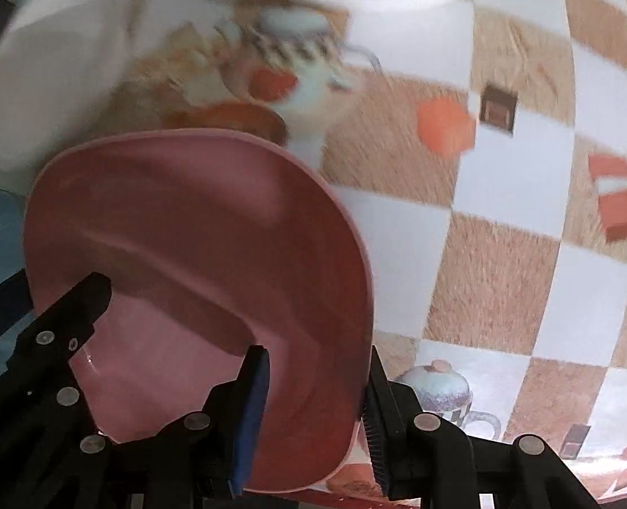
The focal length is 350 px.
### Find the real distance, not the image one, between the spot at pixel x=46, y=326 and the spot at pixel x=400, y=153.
180 millimeters

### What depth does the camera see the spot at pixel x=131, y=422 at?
129 millimeters

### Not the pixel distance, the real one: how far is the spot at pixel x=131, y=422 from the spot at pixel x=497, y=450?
144 millimeters

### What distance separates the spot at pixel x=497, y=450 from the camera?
69 millimeters

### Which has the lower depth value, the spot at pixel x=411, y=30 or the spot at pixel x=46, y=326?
the spot at pixel x=46, y=326

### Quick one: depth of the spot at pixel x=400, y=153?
178 millimeters

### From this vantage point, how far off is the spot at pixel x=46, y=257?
117 millimeters

